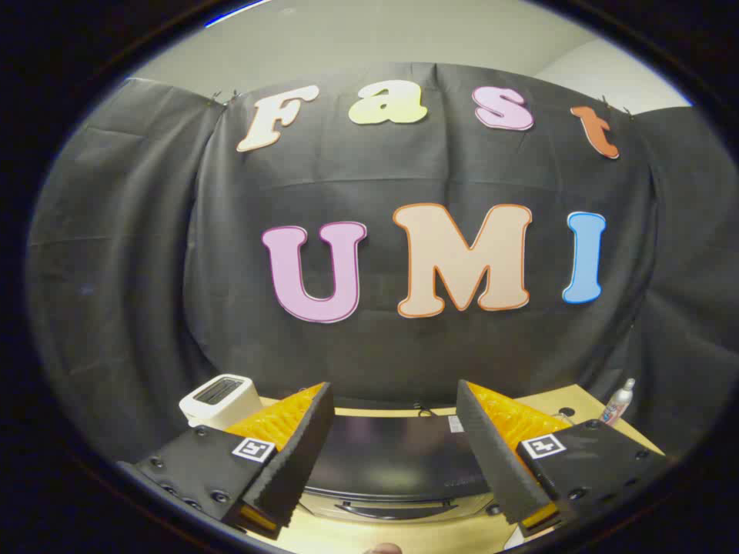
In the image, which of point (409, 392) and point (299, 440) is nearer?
point (299, 440)

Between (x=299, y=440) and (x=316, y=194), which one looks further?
(x=316, y=194)

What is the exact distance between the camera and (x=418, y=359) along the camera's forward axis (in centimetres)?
63.4

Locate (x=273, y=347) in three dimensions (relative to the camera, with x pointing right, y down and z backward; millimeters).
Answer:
(-293, 237, -694)

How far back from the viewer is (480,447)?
80 millimetres

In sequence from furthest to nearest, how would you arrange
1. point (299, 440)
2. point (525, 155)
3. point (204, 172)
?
1. point (204, 172)
2. point (525, 155)
3. point (299, 440)

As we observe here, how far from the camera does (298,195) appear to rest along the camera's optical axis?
63.2 cm

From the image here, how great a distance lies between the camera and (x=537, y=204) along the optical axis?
0.54 meters

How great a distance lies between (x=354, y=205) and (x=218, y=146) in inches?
24.21

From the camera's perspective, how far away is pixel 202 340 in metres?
0.74

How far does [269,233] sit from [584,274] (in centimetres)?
91.8

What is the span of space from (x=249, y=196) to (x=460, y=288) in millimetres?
664

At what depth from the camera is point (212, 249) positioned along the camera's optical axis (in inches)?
27.12

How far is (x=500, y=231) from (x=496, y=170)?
0.636 feet

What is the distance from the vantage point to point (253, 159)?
25.30 inches

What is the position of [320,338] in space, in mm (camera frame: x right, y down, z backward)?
(-137, 190, -667)

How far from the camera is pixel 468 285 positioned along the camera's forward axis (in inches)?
23.30

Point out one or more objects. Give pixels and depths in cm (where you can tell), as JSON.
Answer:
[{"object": "toaster oven", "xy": [395, 462]}, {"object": "white toaster", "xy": [219, 400], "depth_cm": 42.7}]
